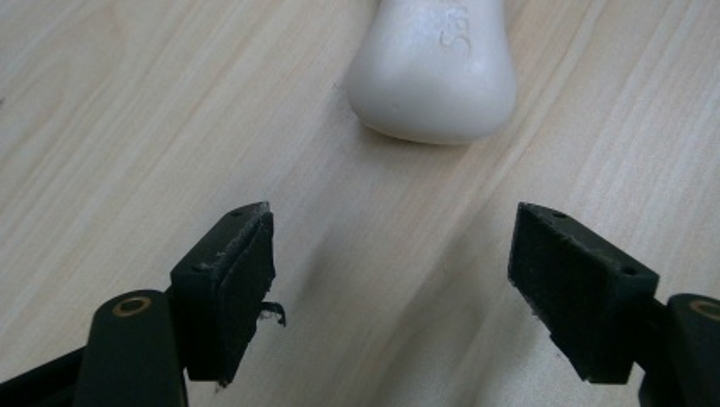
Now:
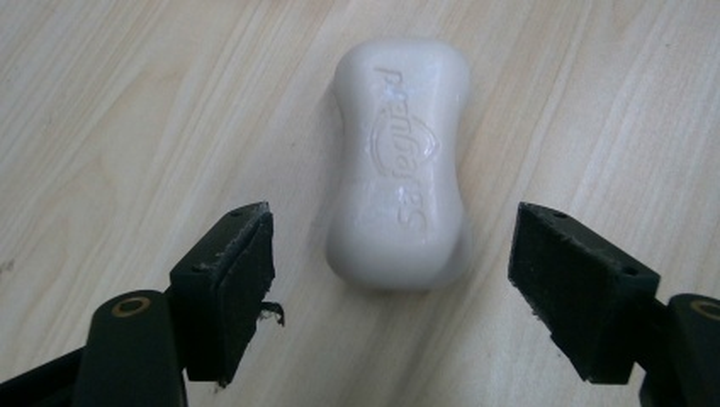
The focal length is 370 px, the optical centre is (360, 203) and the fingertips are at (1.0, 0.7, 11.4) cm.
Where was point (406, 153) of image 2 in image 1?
out of view
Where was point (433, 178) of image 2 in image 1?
[483, 9]
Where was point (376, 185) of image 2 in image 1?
[416, 6]
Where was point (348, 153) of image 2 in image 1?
out of view
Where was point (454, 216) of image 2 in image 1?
[501, 50]
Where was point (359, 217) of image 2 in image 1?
[394, 36]
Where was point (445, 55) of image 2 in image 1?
out of view
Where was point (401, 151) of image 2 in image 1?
out of view
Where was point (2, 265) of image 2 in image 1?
out of view
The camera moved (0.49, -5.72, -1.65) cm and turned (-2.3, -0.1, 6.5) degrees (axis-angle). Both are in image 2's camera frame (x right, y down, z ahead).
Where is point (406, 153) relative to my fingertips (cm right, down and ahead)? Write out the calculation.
Match in image 1: out of view, so can't triangulate
Depth by eye ≈ 12.2 cm
Right of the camera = (x - centre x) × depth / focal length = (406 - 360) × 12.2 / 370 = 1.5 cm
Down from the camera = (y - centre y) × depth / focal length = (153 - 203) × 12.2 / 370 = -1.6 cm
Offset = (right, down, depth) - fingertips = (1.5, -1.6, 12.2) - (1.0, 0.7, 11.4) = (0.5, -2.3, 0.8) cm
If I closed now, would that point be between the fingertips? no
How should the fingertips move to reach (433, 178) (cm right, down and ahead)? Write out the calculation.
Match in image 1: (483, 9)
Lens distortion: small
Without the rotation = (483, 9) rotated by (2.3, 0.1, -6.5) degrees = (462, -24)
Parallax in y = -24 - 178 = -202 px
Pixels from centre = -24 - 203 = -227 px
Depth = (focal length × move down - pixels from centre × move ahead) / parallax = (370 × (-5.72) - (-227) × (-1.65)) / (-202) = (-2116.4 - 374.55) / (-202) = -2490.95 / (-202) = 12.3 cm
Right of the camera = (x - centre x) × depth / focal length = (433 - 360) × 12.3 / 370 = 2.4 cm
Down from the camera = (y - centre y) × depth / focal length = (178 - 203) × 12.3 / 370 = -0.8 cm
Offset = (right, down, depth) - fingertips = (2.4, -0.8, 12.3) - (1.0, 0.7, 11.4) = (1.4, -1.5, 0.9) cm
If I closed now, would that point be between the fingertips? maybe
